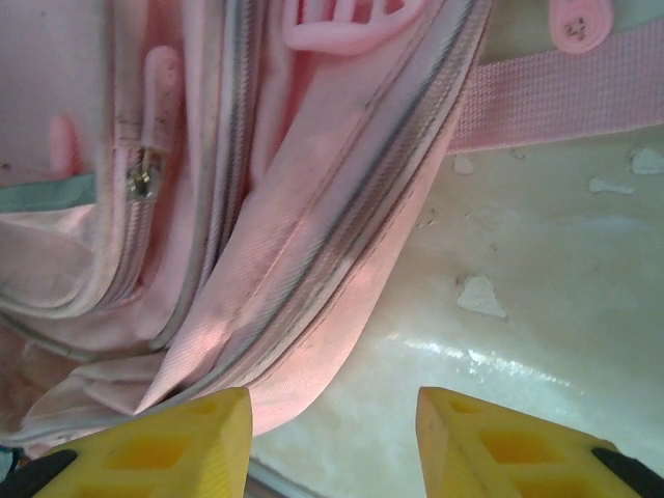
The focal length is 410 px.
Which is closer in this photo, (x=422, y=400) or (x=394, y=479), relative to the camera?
(x=422, y=400)

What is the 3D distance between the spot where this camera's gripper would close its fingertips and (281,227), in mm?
45

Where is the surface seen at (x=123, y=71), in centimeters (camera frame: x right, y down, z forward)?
(-5.9, -5.2, 11.5)

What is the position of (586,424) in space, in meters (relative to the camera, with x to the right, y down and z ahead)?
(0.074, 0.050, 0.118)

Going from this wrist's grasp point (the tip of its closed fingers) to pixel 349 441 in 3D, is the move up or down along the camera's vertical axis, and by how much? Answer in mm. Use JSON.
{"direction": "down", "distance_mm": 42}

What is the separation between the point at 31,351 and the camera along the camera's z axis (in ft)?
0.626

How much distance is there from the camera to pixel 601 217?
111 mm

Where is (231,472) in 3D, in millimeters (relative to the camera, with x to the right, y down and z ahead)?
(-19, 41, 76)

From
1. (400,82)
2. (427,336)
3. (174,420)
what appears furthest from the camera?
(427,336)

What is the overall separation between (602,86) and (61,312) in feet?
0.612

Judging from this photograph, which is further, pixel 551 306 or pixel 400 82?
pixel 551 306

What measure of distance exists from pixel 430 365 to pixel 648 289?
0.068 m

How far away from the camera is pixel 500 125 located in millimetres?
122

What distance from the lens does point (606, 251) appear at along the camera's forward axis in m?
0.111

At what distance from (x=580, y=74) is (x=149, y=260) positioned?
144mm

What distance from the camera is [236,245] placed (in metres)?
0.109

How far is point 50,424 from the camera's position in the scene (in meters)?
0.147

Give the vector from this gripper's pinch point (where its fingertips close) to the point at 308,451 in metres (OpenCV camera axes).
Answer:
(-0.011, 0.053, 0.087)

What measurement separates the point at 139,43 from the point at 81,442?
105mm

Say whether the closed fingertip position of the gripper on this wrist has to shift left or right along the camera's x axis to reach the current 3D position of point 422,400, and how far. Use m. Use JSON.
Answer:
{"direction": "right", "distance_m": 0.019}

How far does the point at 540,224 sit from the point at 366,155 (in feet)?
0.194

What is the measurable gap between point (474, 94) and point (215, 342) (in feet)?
0.349

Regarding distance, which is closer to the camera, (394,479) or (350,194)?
(350,194)

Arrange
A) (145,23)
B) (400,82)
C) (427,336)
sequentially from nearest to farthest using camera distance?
(400,82), (145,23), (427,336)

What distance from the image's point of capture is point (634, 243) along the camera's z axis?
107 millimetres

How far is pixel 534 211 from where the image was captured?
120mm

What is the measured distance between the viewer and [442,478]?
0.076m
